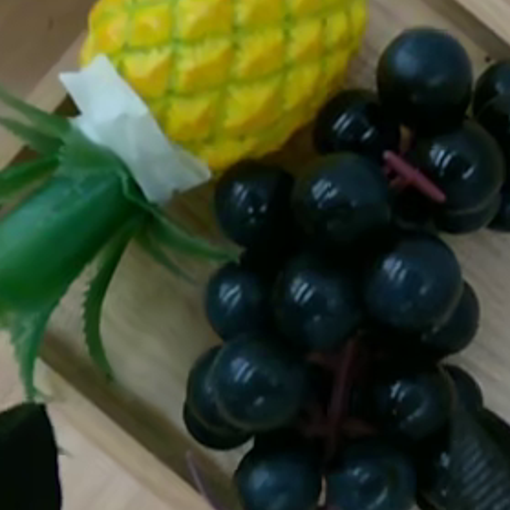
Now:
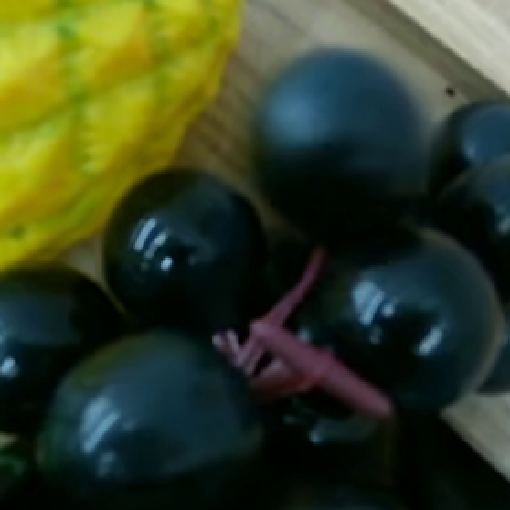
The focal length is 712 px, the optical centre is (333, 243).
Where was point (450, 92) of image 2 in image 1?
[488, 59]
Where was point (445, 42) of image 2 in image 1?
[488, 26]
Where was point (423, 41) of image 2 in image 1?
[473, 25]
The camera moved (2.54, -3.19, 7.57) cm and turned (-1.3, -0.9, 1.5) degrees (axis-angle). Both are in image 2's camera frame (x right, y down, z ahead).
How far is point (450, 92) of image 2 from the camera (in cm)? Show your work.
Match in image 1: (488, 59)
Lens distortion: small
Corrected for the turn = (488, 59) rotated by (1.3, 0.9, -1.5) degrees = (496, 37)
Disparity in y = 37 - 92 = -55 px
Pixels from centre = 37 - 243 = -206 px
Depth = (focal length * move down - pixels from centre * move ahead) / disparity = (712 * (-3.19) - (-206) * 7.57) / (-55) = (-2271.28 - (-1559.42)) / (-55) = -711.86 / (-55) = 12.9 cm
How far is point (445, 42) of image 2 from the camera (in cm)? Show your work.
Match in image 1: (488, 26)
Lens distortion: small
Corrected for the turn = (488, 26) rotated by (1.3, 0.9, -1.5) degrees = (495, 3)
Disparity in x = 495 - 445 = 50 px
Pixels from centre = 495 - 333 = 162 px
Depth = (focal length * move right - pixels from centre * move ahead) / disparity = (712 * 2.54 - 162 * 7.57) / 50 = (1808.48 - 1226.34) / 50 = 582.14 / 50 = 11.6 cm
